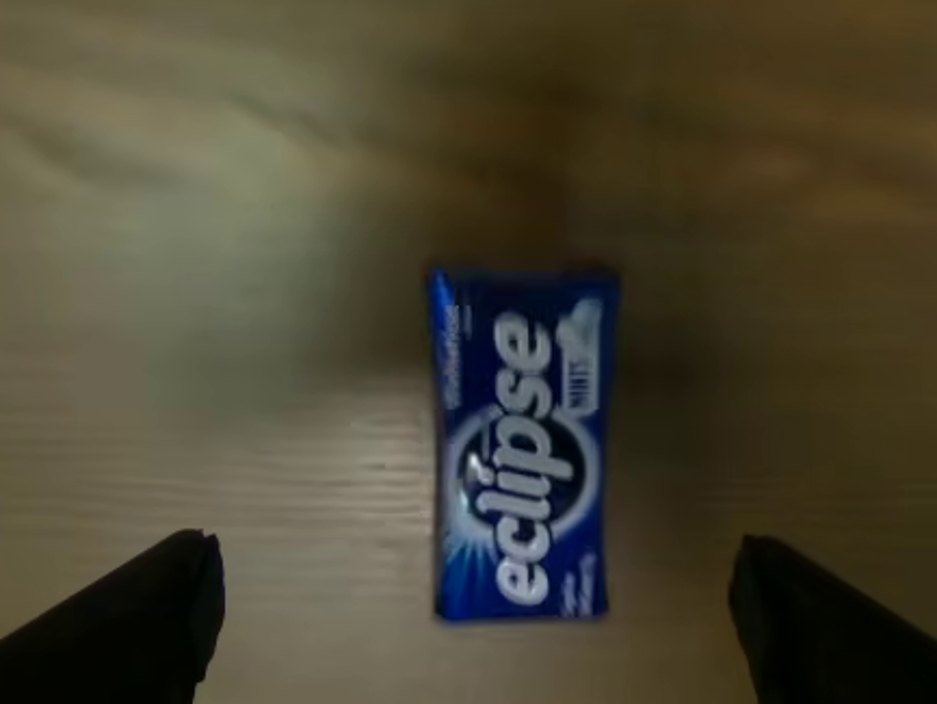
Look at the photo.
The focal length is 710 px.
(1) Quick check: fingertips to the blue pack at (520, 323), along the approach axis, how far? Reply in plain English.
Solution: The approach-axis offset between the TCP and the blue pack at (520, 323) is 44 mm.
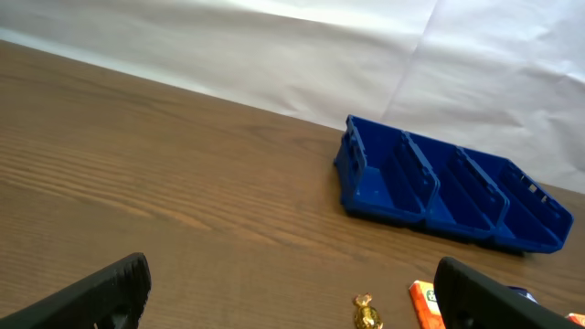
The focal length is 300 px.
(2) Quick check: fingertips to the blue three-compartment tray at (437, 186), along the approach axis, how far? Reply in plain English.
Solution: The approach-axis offset between the TCP and the blue three-compartment tray at (437, 186) is 253 mm.
